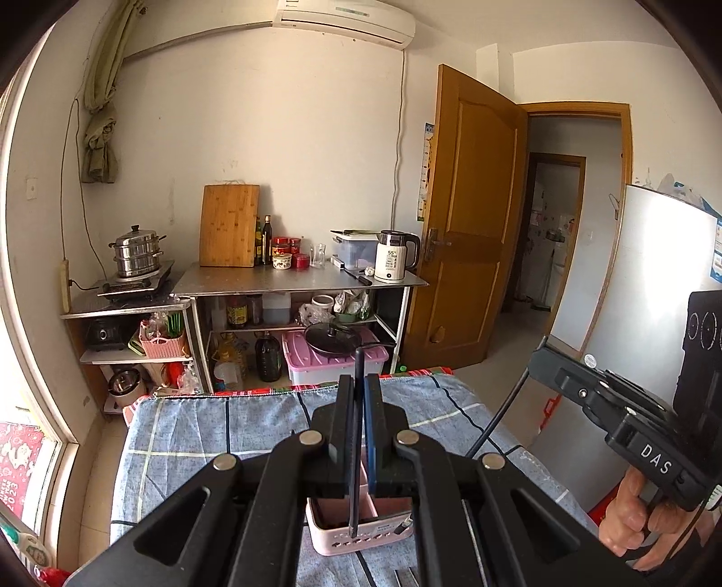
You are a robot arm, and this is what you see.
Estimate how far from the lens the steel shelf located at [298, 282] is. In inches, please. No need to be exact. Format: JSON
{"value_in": 48}
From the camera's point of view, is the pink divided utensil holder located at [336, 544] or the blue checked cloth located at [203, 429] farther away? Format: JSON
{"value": "blue checked cloth"}
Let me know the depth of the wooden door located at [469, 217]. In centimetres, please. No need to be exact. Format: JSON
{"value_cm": 144}
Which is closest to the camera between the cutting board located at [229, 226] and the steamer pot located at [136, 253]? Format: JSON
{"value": "steamer pot"}
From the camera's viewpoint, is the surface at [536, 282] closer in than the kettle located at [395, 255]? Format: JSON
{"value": false}
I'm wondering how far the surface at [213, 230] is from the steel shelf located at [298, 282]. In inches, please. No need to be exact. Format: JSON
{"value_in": 22}
